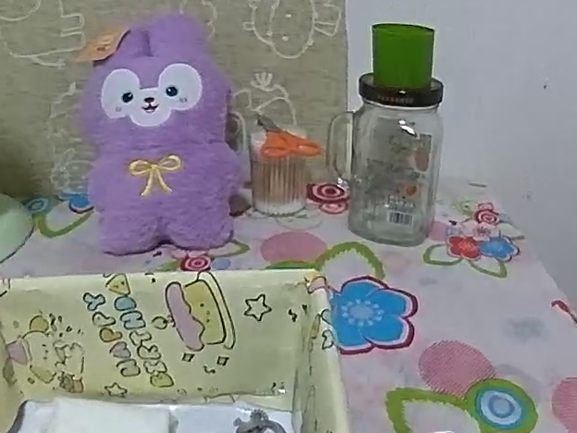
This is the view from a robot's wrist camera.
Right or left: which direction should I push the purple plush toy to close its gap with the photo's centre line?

Right.

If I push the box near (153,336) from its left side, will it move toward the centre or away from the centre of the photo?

Toward the centre.

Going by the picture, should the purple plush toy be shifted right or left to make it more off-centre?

Left.

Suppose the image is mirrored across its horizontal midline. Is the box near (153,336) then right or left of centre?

Left.

